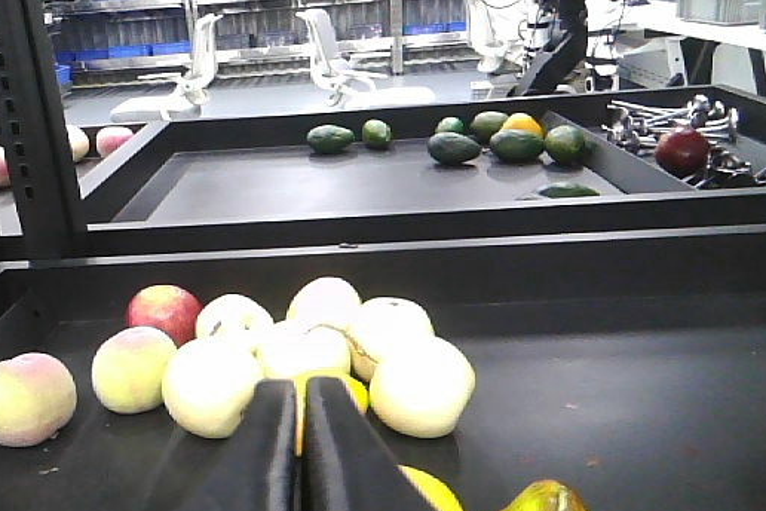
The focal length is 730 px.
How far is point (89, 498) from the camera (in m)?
0.55
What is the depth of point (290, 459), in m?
0.09
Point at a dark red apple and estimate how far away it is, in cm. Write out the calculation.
Pixel: (682, 152)
Edge pixels: (665, 133), (700, 168)
Apparent size = √((700 − 665)² + (168 − 133)²) = 49 px
Actual size ≈ 7.3 cm
Distance = focal length × actual size ÷ apparent size = 730 × 7.3 ÷ 49 = 108.8 cm
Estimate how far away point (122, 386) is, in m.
0.63
